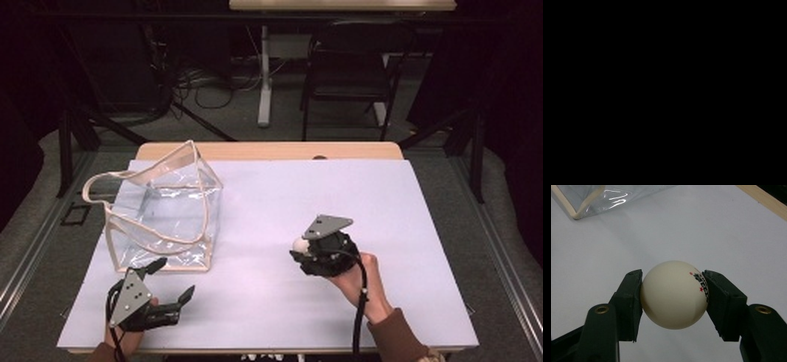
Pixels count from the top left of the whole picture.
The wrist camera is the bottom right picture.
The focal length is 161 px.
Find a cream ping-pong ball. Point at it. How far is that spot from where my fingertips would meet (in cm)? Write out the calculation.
Where the fingertips would meet: at (672, 282), depth ≈ 11.2 cm
Cream ping-pong ball: at (673, 295), depth ≈ 7.5 cm
Ahead = object depth - fingertip depth = 7.5 - 11.2 = -3.7 cm
Right of the fingertips ≈ -0.2 cm
Down from the fingertips ≈ 0.4 cm
Distance = sqrt(ahead^2 + right^2 + down^2) = sqrt((-3.7)^2 + (-0.2)^2 + 0.4^2) = 3.7 cm
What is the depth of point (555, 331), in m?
0.170
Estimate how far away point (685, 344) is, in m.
0.181
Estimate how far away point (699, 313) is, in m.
0.079
